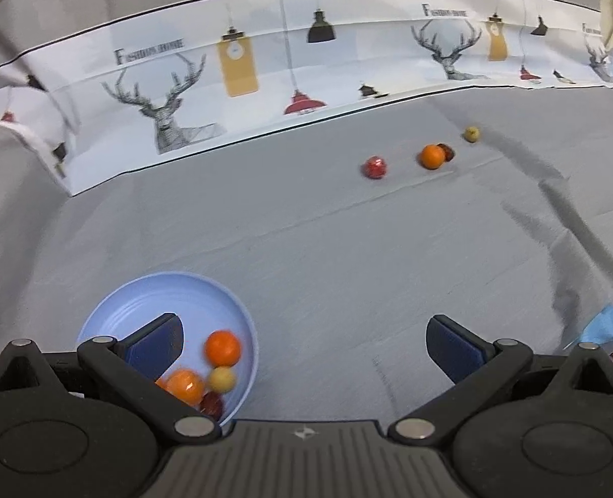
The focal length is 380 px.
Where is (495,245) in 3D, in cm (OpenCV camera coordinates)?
(24.9, -0.1, 45.0)

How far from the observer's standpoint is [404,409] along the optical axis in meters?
0.330

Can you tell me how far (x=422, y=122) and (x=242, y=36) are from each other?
36.6 cm

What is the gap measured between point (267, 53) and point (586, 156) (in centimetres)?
64.7

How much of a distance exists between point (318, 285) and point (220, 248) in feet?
0.440

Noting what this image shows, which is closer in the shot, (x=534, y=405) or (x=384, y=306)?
(x=534, y=405)

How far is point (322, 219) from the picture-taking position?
49.2cm

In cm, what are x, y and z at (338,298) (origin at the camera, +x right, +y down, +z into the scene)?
(3.5, 5.6, 41.4)

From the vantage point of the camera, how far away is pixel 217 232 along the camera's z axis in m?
0.482

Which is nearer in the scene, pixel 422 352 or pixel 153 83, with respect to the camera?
pixel 422 352

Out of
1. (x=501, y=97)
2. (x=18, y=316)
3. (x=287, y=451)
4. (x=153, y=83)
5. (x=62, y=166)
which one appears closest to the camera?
(x=287, y=451)

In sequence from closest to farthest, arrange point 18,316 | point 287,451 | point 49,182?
point 287,451
point 18,316
point 49,182

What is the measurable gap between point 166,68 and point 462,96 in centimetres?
58.6

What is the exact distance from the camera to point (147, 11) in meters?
0.524

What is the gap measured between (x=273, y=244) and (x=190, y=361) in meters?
0.179

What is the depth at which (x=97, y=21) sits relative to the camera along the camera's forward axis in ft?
1.631

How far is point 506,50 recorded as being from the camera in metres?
0.744

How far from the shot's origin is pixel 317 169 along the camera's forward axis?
0.557 m

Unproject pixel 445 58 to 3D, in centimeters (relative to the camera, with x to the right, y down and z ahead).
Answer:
(31.6, -42.7, 73.1)

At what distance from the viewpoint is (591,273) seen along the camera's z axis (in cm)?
37.9

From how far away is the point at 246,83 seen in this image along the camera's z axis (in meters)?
0.651

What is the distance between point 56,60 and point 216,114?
1.067ft

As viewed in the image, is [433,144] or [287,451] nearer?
[287,451]
